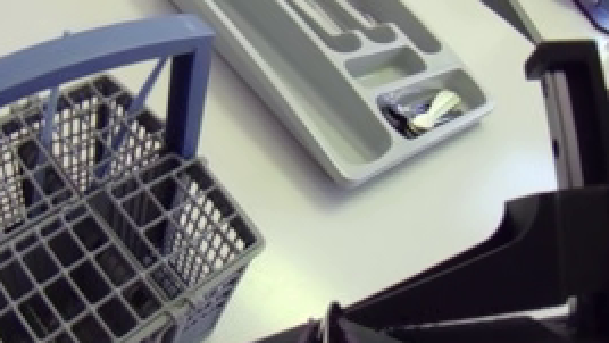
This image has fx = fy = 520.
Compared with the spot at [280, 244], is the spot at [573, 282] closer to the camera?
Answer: yes
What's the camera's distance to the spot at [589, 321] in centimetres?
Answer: 12.8 cm.
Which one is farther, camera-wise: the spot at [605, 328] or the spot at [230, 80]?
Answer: The spot at [230, 80] is the more distant one.
